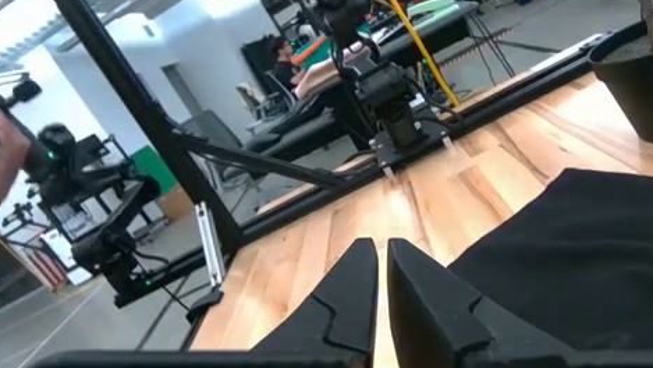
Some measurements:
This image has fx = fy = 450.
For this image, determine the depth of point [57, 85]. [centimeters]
490.3
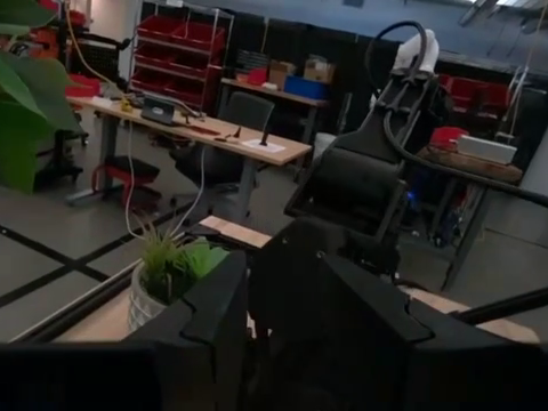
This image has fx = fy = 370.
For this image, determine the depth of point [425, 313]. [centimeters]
6.9
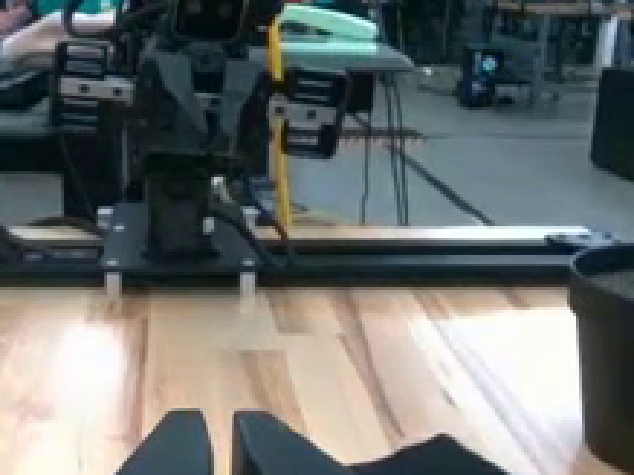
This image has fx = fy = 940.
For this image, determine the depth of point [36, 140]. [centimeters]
113.5
